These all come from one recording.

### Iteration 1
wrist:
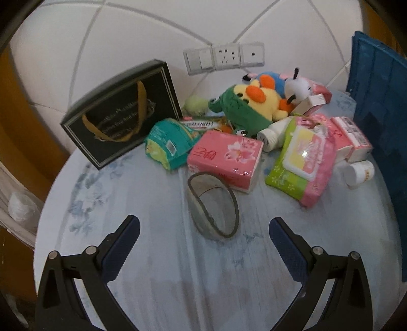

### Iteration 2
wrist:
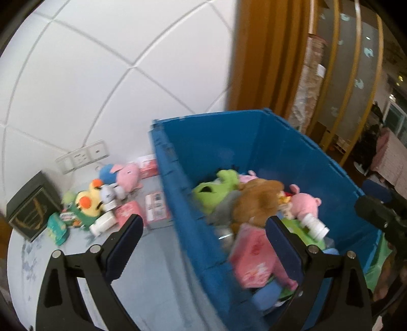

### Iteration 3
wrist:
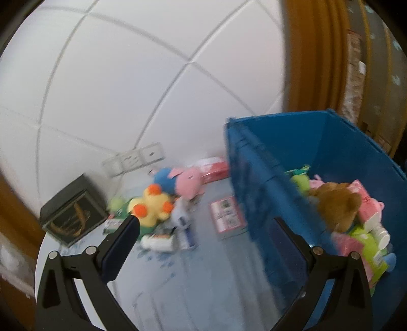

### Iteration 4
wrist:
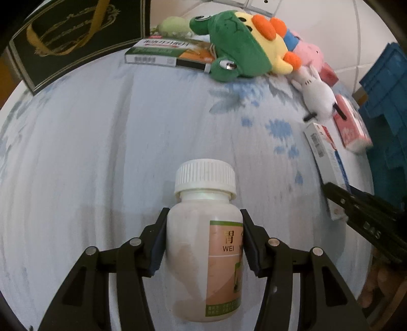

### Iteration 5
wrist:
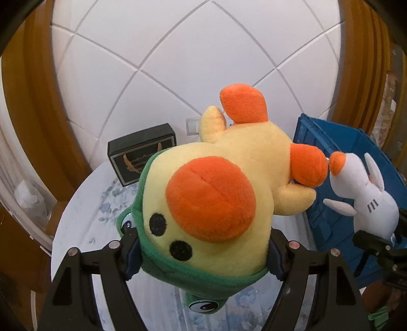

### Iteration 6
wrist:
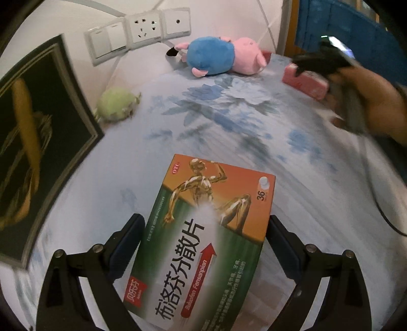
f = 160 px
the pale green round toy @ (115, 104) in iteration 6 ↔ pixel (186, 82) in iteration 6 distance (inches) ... 6.2
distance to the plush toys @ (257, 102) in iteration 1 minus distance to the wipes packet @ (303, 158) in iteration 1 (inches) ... 2.3
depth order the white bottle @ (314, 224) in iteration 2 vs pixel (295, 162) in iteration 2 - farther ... pixel (295, 162) in iteration 2
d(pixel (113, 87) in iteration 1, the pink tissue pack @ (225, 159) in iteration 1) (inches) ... 10.8
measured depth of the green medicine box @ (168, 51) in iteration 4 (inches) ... 7.1
